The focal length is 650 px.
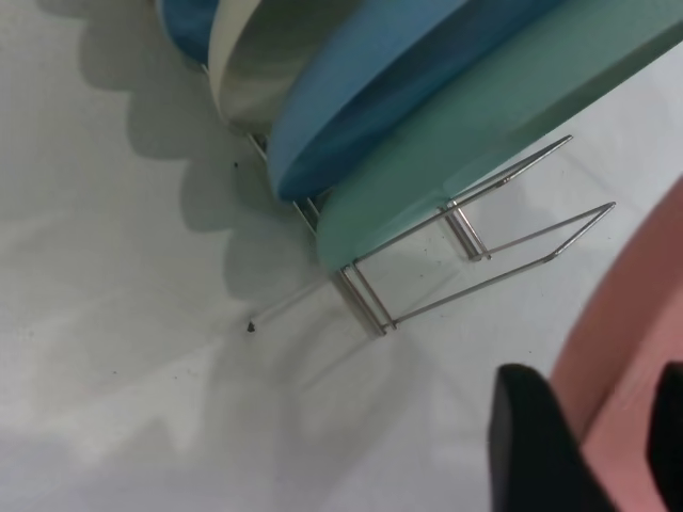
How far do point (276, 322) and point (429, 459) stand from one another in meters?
0.106

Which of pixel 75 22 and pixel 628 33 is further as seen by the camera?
pixel 75 22

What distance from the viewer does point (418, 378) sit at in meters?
0.342

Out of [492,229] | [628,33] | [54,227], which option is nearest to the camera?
[628,33]

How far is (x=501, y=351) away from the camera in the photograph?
37.5 centimetres

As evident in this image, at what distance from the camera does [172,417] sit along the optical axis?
275 mm

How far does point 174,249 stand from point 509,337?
0.652ft

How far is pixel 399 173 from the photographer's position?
0.223 metres

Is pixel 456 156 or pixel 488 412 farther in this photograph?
pixel 488 412

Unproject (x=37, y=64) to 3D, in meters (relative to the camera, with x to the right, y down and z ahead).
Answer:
(-0.134, -0.086, 0.284)

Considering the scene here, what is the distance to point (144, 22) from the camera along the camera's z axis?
0.314m

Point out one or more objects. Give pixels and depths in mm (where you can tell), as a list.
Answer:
- blue plate (374,96): 209 mm
- teal-green plate (502,117): 203 mm
- silver wire plate rack (477,240)

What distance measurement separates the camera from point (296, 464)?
0.297 metres

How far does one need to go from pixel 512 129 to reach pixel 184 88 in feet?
0.581

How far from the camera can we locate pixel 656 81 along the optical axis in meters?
0.524

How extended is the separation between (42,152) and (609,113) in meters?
0.385

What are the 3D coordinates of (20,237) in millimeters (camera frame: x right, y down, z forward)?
(-131, -10, 263)

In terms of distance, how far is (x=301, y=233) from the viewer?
0.328m
